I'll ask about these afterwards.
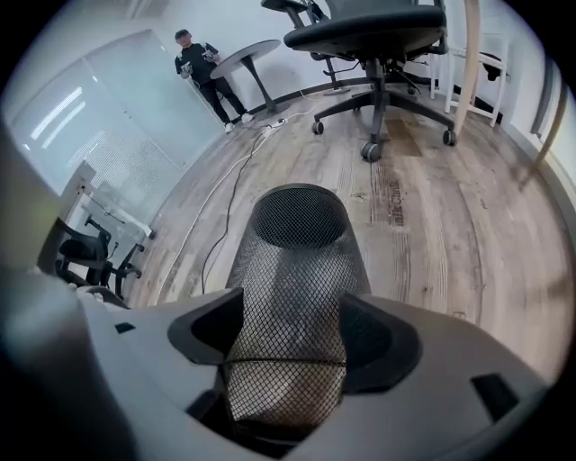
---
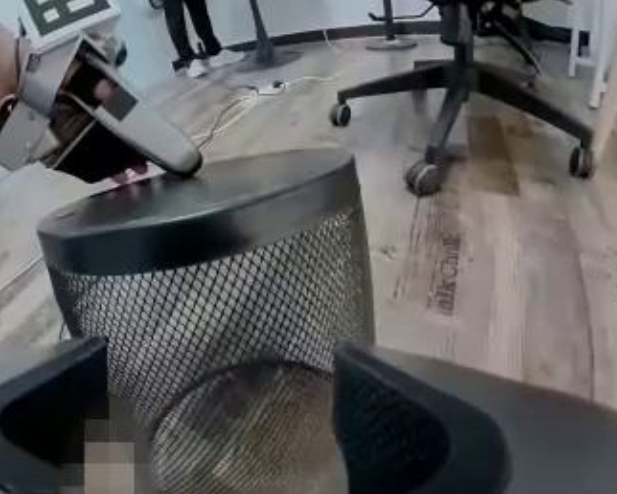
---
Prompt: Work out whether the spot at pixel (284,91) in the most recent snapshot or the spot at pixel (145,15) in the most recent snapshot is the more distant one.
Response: The spot at pixel (145,15) in the most recent snapshot

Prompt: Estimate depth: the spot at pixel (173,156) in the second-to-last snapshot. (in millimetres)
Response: 1345 mm

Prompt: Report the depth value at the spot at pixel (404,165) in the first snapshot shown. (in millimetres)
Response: 348 mm

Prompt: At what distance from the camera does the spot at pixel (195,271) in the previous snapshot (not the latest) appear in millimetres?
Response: 465 mm

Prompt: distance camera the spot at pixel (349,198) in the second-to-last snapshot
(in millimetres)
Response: 370 mm

